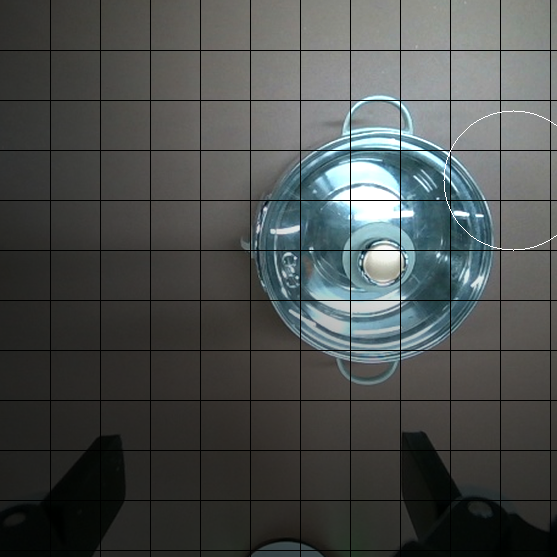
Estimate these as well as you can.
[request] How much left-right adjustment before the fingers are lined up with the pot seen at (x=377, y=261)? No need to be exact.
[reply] right by 90 mm
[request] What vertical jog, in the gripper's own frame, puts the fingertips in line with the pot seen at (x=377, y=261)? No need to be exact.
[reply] up by 36 mm
